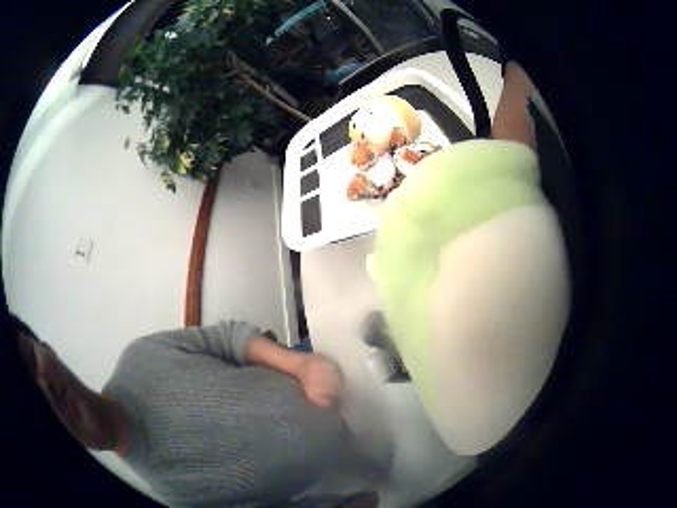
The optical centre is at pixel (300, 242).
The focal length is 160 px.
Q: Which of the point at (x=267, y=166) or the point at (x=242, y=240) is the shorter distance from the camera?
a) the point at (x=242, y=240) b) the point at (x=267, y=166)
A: a) the point at (x=242, y=240)
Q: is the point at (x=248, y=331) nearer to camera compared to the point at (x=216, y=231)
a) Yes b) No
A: a) Yes
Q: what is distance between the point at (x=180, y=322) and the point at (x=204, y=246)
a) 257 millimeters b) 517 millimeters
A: b) 517 millimeters
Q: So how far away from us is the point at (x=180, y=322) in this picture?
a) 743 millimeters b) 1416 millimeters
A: a) 743 millimeters
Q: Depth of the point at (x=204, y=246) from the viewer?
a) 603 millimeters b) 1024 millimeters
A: b) 1024 millimeters
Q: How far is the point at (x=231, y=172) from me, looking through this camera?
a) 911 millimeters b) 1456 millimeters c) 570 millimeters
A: b) 1456 millimeters
